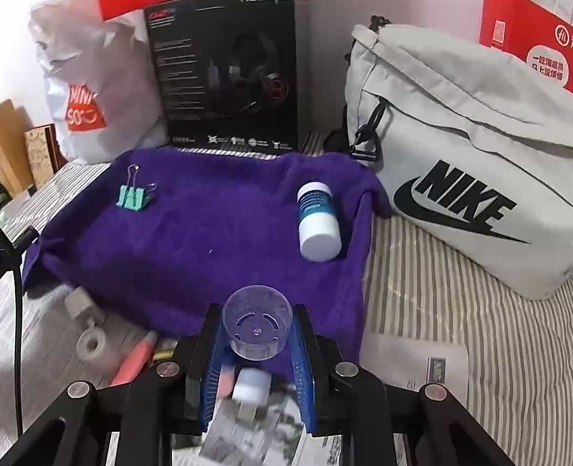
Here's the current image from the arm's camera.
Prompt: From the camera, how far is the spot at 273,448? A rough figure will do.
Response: 16 cm

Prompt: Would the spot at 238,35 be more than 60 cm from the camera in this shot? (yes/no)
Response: No

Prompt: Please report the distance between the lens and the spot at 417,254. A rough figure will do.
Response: 28 cm

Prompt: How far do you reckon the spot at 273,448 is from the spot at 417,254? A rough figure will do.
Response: 22 cm

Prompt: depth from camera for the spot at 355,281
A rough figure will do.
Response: 21 cm

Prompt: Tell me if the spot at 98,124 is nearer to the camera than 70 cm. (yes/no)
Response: Yes

